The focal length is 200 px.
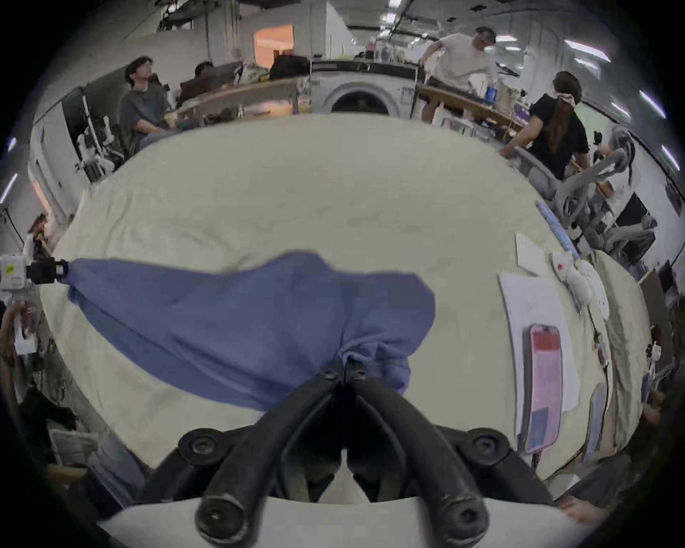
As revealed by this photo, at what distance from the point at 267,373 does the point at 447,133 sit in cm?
98.7

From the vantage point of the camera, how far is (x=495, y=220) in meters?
0.301

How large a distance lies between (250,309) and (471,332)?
0.724 ft

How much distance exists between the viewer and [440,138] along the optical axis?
57.5 cm

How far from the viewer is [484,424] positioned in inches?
5.01

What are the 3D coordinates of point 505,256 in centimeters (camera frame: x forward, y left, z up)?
(25.0, -25.4, 2.8)

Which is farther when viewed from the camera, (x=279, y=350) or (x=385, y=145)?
(x=385, y=145)

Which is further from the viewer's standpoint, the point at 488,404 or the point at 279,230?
the point at 279,230

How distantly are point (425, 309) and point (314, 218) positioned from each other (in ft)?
0.596

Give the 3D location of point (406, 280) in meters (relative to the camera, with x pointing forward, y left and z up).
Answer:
(0.206, -0.068, -0.007)

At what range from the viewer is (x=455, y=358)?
168mm

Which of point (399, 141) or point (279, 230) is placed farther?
point (399, 141)

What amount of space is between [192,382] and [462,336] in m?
0.267

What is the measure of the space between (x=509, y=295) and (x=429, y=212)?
0.172 metres

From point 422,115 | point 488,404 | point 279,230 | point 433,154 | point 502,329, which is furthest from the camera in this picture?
point 422,115

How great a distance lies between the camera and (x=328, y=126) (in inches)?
22.19

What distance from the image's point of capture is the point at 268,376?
0.140 meters

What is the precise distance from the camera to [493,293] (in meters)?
0.211

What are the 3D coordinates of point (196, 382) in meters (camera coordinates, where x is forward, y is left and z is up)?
(0.134, 0.131, -0.097)

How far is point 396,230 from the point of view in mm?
262

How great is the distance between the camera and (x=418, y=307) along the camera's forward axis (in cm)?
18.6

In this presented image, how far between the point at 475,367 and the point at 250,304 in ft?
0.741

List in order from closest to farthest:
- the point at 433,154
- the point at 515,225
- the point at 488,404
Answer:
1. the point at 488,404
2. the point at 515,225
3. the point at 433,154
